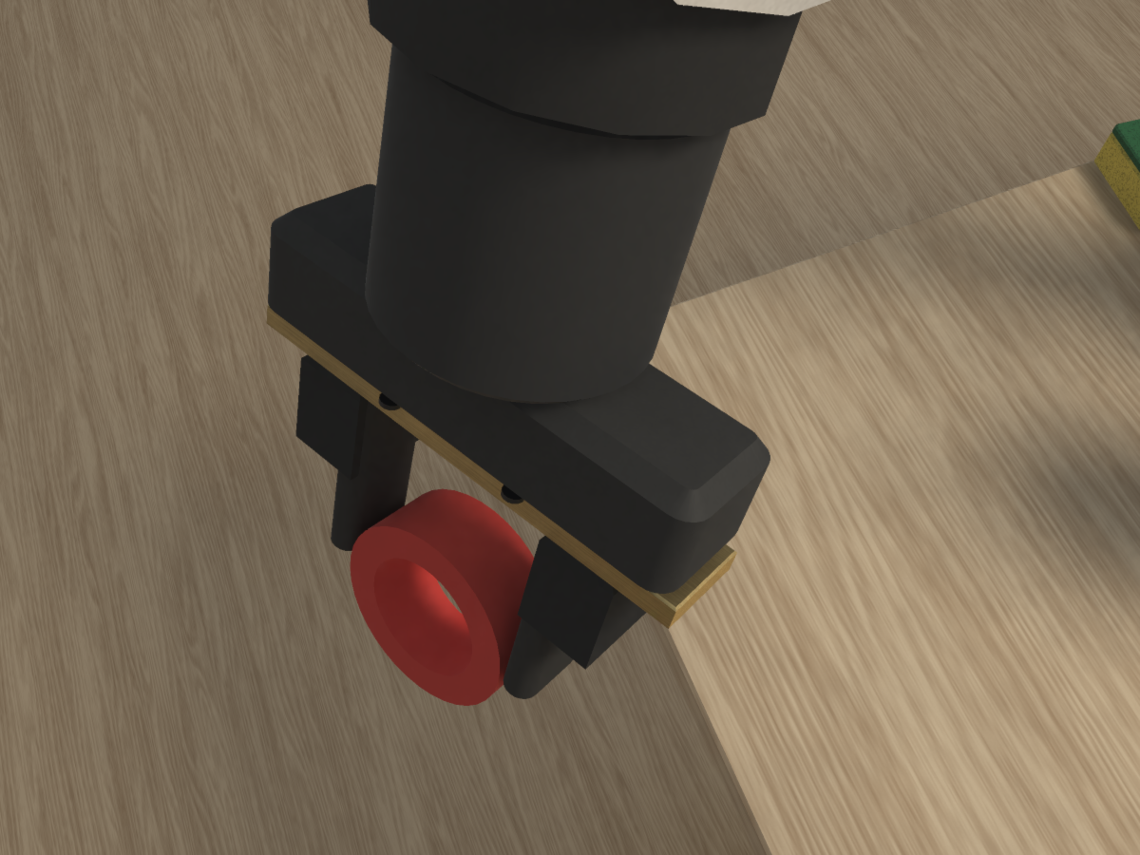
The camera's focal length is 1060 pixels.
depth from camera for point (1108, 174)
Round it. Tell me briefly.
Around 67 cm.

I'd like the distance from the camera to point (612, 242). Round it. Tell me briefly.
That's 16 cm.

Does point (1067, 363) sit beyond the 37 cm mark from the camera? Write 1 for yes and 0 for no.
1

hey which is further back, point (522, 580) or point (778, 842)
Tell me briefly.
Point (778, 842) is more distant.

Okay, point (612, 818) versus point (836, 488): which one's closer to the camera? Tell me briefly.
Point (836, 488), I think.

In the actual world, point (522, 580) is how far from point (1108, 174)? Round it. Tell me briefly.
Estimated: 59 cm.

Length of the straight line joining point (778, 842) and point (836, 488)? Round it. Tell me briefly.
roughly 19 cm

